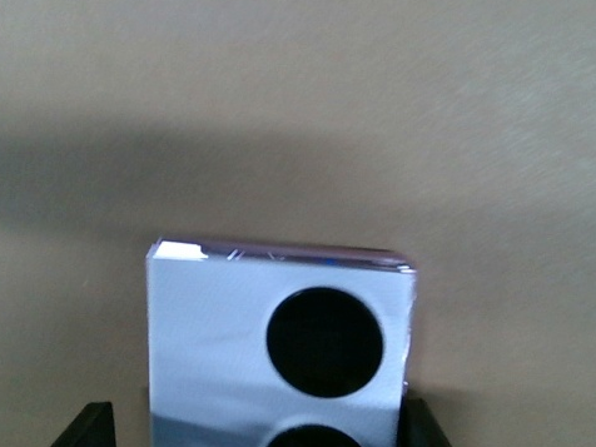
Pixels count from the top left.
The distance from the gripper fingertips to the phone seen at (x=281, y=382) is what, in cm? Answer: 3.5 cm
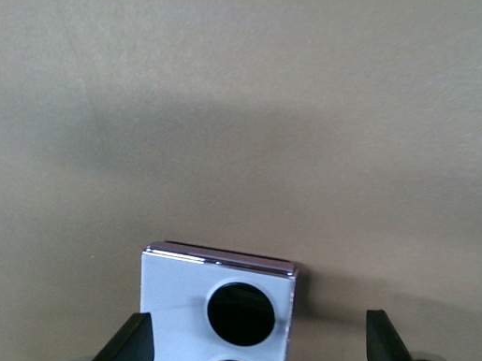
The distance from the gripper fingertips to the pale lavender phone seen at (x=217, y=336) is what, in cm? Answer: 2.2 cm
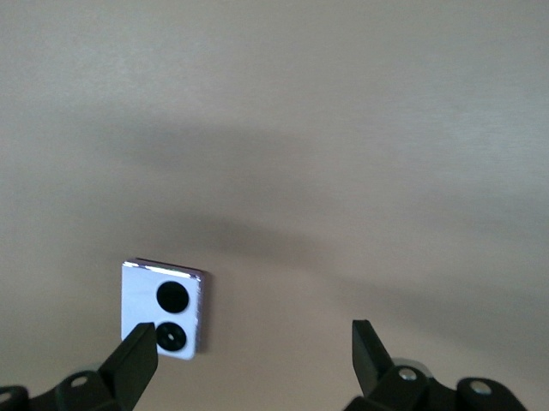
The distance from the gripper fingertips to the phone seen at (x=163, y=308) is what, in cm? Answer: 16.2 cm
